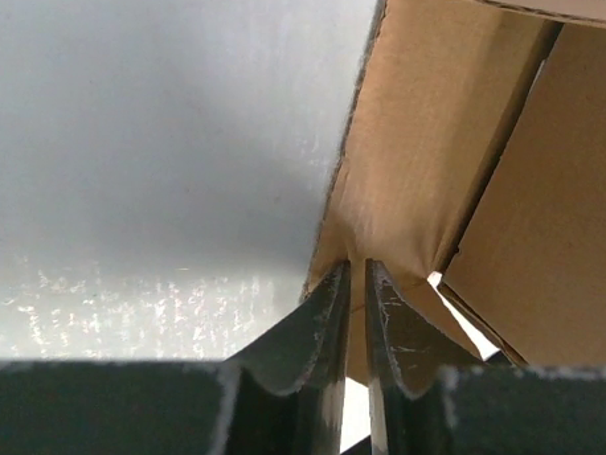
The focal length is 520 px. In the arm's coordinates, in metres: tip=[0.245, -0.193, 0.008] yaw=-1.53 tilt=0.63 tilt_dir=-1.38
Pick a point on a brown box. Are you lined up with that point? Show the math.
Brown box: pixel (562, 151)
Spot straight below the gripper: (350, 256)
Gap right in the picture: about 0.060 m
Gap up in the picture: about 0.024 m
Picture right, in the arm's axes = (cos(yaw), sin(yaw)) = (cos(-1.53), sin(-1.53)) = (0.041, -0.999)
Picture up, in the arm's axes = (-sin(yaw), cos(yaw)) = (0.999, 0.041)
Move = gap right * picture right + gap up * picture up = 0.060 * (0.041, -0.999) + 0.024 * (0.999, 0.041) = (0.026, -0.059) m
Goal = tip + move = (0.245, -0.193) + (0.026, -0.059) = (0.271, -0.252) m
Length of the move = sqrt(0.026^2 + (-0.059)^2) = 0.064 m
Lined up (within 0.02 m)? 0.064 >= 0.02, so no
